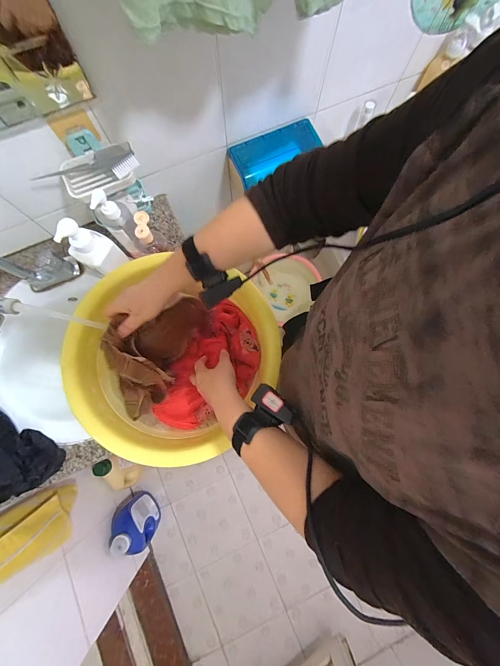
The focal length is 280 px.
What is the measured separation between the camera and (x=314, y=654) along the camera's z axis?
111.9 cm

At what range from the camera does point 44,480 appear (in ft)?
1.995

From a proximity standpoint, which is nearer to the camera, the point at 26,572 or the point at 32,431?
the point at 32,431

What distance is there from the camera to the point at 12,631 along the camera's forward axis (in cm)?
62.7

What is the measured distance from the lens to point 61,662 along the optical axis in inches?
27.96

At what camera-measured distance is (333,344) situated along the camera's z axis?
0.274 metres

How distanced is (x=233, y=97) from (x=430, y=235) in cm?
61.6

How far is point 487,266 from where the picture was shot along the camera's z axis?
171 millimetres

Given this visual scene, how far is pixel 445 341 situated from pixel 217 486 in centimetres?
136.7

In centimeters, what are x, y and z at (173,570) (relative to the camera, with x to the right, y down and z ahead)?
(-34.8, 107.3, 125.3)

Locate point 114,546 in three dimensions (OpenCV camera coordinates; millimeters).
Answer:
(-466, 737, 956)

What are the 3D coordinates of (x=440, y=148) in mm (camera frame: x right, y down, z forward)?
(135, -131, 197)

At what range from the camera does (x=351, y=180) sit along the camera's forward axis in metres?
0.301

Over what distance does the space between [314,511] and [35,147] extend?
746mm

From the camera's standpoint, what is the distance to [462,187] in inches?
7.34

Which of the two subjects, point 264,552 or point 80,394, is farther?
point 264,552

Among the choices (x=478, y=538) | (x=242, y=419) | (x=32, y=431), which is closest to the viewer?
(x=478, y=538)

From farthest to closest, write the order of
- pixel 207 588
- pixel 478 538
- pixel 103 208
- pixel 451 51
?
1. pixel 207 588
2. pixel 451 51
3. pixel 103 208
4. pixel 478 538

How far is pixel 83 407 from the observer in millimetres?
487

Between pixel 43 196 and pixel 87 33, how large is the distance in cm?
34.4

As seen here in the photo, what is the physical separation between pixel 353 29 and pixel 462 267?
27.89 inches

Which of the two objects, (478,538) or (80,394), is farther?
(80,394)

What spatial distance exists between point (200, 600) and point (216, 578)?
10.2 cm
